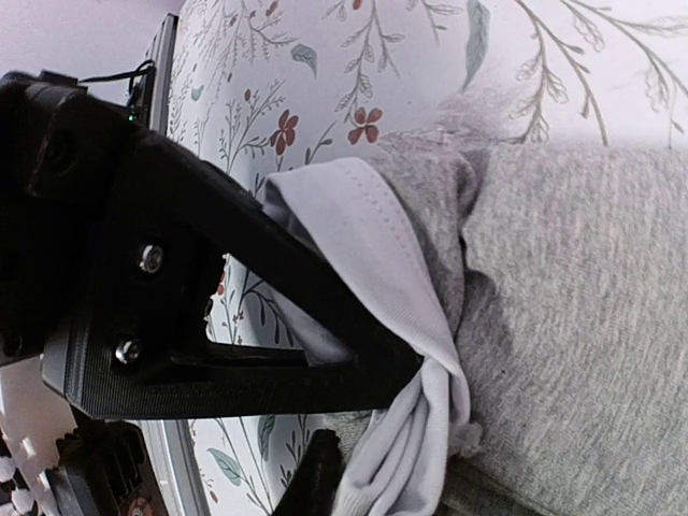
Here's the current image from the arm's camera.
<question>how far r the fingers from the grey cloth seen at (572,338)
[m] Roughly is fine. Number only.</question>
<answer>0.06</answer>
